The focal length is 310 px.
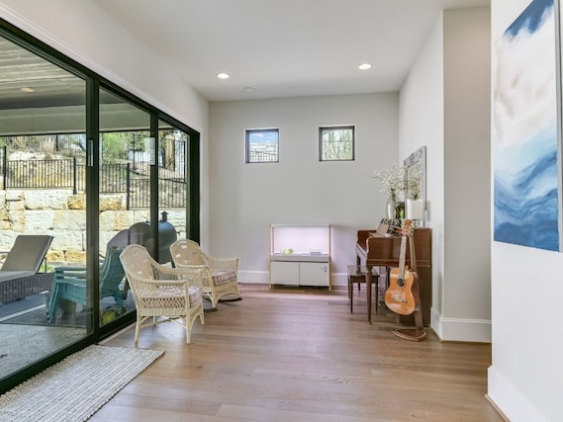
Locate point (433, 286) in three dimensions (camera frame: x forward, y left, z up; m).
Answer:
(3.34, -1.61, -0.79)

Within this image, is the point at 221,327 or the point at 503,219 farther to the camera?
the point at 221,327

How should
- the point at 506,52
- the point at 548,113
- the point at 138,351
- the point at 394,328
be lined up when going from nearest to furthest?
the point at 548,113 → the point at 506,52 → the point at 138,351 → the point at 394,328

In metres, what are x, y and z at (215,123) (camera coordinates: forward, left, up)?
(5.58, 1.18, 1.56)

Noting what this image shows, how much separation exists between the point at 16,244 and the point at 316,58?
3.63m

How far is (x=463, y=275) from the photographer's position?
3.03 metres

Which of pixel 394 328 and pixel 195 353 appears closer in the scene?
pixel 195 353

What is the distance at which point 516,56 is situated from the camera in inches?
68.4

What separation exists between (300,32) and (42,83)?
96.1 inches

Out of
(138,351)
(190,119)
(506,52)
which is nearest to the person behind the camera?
(506,52)

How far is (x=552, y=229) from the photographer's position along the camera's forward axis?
146cm

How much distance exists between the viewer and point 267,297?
4.56 meters

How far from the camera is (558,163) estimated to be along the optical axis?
56.0 inches

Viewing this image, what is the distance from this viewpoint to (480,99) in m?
2.98

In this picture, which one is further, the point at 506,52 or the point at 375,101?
the point at 375,101

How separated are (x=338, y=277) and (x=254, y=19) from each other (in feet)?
12.7

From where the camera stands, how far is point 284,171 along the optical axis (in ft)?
17.7

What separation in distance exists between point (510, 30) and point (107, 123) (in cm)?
335

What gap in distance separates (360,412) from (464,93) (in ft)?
9.38

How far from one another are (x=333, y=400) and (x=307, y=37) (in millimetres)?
3437

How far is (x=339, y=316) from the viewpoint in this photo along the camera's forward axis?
12.2 ft

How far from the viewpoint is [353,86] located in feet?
16.0

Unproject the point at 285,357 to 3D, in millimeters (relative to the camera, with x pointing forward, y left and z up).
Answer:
(2694, -33, -1252)
